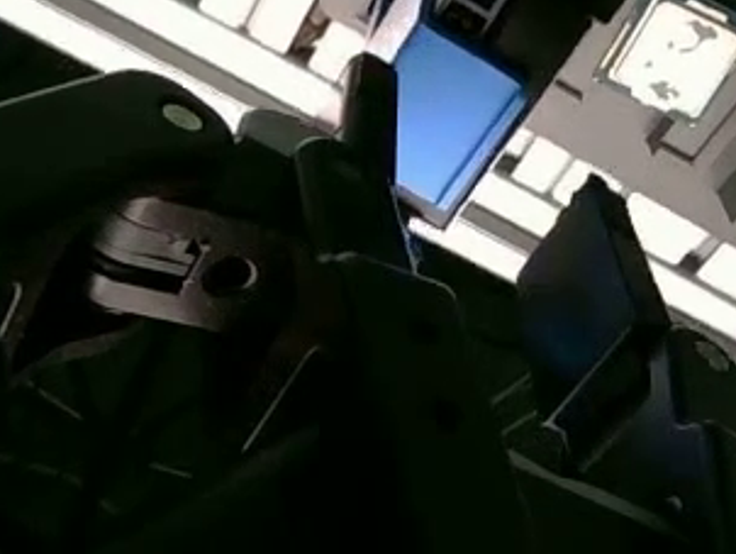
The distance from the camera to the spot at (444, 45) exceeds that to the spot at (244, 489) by 70 mm.
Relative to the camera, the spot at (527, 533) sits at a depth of 75 mm.
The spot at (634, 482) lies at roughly 106 mm from the camera.
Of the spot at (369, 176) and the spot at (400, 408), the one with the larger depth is the spot at (369, 176).
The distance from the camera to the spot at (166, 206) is 102 mm.
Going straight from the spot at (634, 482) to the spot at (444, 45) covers 74 mm.
